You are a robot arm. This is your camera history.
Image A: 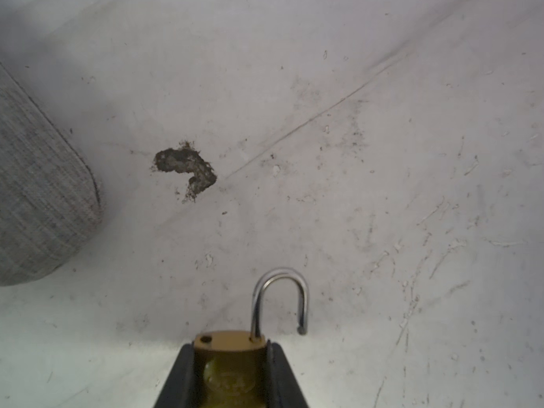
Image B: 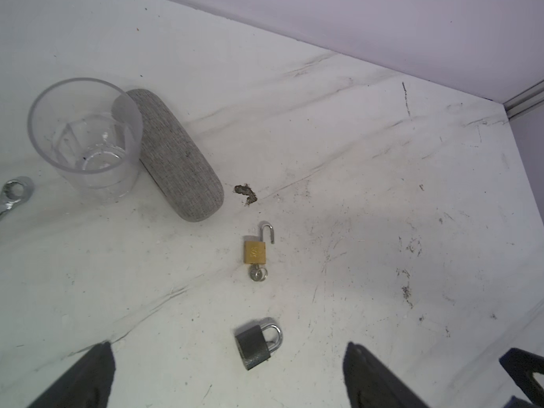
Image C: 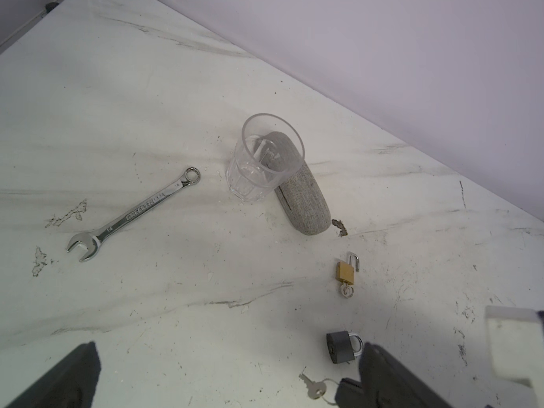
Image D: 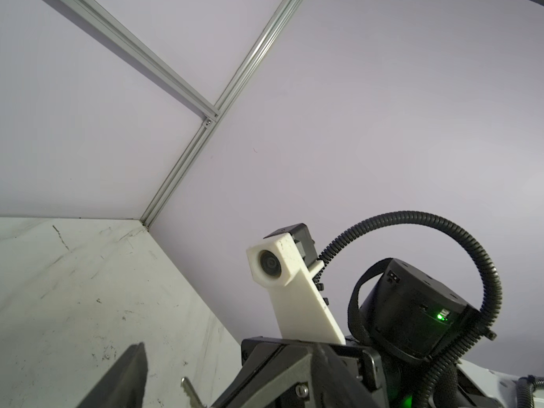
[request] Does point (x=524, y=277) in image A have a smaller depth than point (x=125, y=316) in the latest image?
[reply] Yep.
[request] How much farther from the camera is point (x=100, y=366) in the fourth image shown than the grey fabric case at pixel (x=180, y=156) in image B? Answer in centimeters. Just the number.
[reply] 9.5
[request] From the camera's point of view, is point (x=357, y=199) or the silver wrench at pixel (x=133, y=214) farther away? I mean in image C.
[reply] point (x=357, y=199)
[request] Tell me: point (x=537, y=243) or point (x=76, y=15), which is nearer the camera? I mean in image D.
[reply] point (x=76, y=15)
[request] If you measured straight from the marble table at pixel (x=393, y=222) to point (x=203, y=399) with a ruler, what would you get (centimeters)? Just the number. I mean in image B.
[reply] 33.4
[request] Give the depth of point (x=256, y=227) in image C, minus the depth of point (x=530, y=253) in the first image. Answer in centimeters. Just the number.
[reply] 21.1
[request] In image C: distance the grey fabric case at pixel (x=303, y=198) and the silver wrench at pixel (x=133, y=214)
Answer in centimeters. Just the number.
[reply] 22.5
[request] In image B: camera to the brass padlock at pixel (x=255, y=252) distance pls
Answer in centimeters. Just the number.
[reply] 30.7
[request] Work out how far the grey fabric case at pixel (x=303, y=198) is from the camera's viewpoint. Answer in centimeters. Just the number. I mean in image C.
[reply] 38.3
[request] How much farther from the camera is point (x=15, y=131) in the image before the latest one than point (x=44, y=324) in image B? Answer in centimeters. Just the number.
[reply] 6.0
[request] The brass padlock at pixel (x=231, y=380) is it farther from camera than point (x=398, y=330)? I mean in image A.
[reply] Nope.
